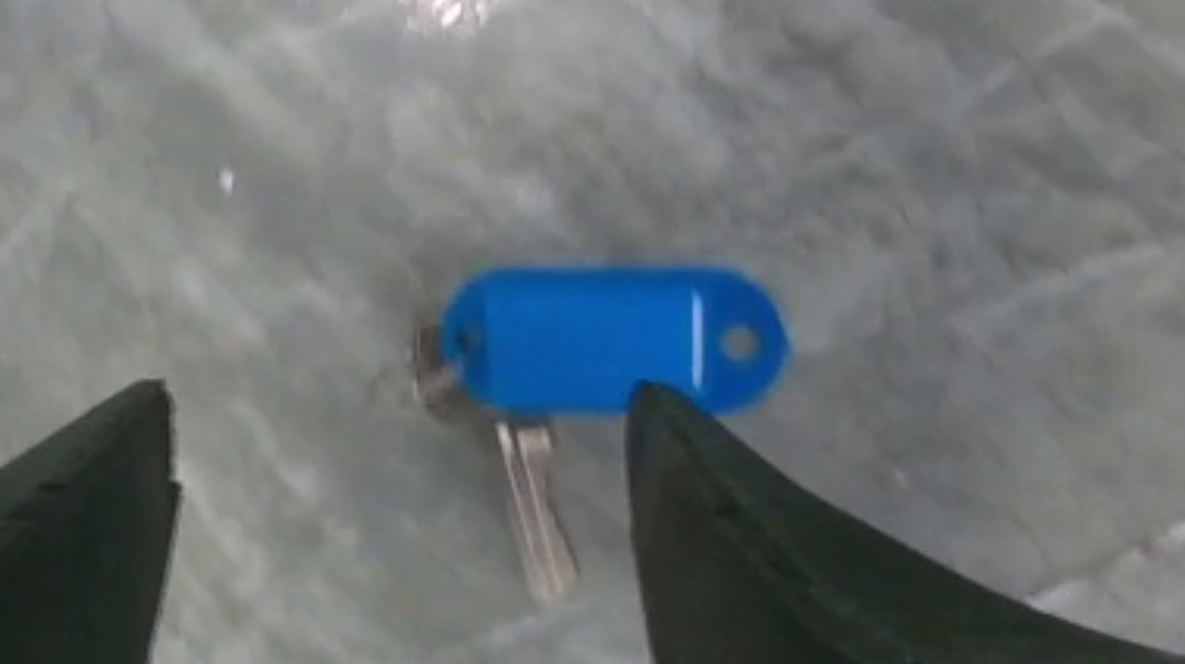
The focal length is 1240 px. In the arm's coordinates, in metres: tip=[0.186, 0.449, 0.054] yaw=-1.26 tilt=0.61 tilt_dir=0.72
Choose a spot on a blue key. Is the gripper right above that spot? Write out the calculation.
Blue key: pixel (547, 342)
Spot straight below the gripper: (465, 320)
Gap right in the picture ≈ 0.012 m
Gap up in the picture ≈ -0.002 m
Picture right, in the arm's axes = (cos(yaw), sin(yaw)) = (cos(-1.26), sin(-1.26)) = (0.306, -0.952)
Picture up, in the arm's axes = (-sin(yaw), cos(yaw)) = (0.952, 0.306)
Move = gap right × picture right + gap up × picture up = 0.012 × (0.306, -0.952) + (-0.002) × (0.952, 0.306) = (0.002, -0.012) m
Goal = tip + move = (0.186, 0.449) + (0.002, -0.012) = (0.188, 0.437) m
Distance to move = √(0.002² + (-0.012)²) = 0.012 m
Lined up (within 0.02 m)? 0.012 < 0.02, so yes
